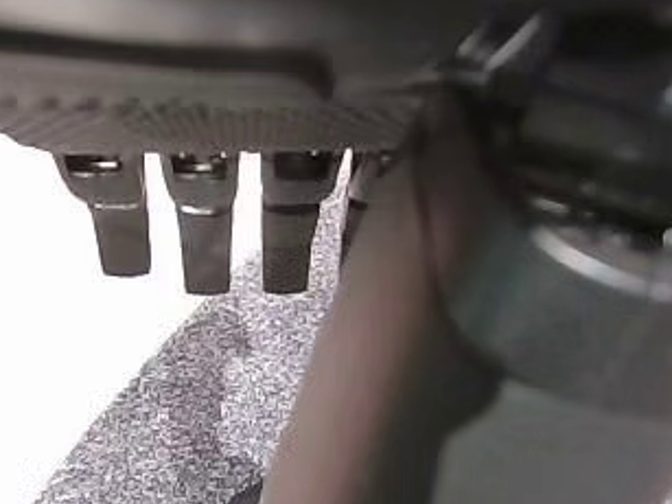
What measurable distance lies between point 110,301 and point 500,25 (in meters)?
0.607

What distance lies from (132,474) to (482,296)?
59.4 centimetres

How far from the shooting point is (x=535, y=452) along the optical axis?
54 millimetres

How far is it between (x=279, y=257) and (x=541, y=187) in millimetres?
140

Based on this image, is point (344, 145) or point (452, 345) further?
point (344, 145)

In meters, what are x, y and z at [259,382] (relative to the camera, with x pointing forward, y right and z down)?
(0.618, -0.073, 0.125)

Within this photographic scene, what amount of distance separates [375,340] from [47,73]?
0.038 m

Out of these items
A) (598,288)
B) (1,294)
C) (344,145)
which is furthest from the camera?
(1,294)

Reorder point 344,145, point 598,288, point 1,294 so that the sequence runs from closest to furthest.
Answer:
point 598,288 < point 344,145 < point 1,294

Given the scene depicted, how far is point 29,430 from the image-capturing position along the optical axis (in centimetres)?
56.7

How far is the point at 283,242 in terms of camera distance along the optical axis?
0.182m

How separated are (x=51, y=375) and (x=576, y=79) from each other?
61.5 centimetres

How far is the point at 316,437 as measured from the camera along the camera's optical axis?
0.216ft

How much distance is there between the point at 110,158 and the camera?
13.3 cm

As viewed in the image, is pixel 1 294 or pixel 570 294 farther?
pixel 1 294

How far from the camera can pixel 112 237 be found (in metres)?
0.164

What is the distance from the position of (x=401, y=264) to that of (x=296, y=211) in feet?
0.374

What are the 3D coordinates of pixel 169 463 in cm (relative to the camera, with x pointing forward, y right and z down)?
(58.3, -15.3, 19.5)

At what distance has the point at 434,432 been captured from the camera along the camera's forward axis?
2.14 inches

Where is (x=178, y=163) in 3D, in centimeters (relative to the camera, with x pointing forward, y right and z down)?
(13.1, -3.2, -1.8)

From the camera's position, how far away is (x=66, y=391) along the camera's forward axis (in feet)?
1.913

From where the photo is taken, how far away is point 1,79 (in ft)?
0.192

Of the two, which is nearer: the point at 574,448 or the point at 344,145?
the point at 574,448
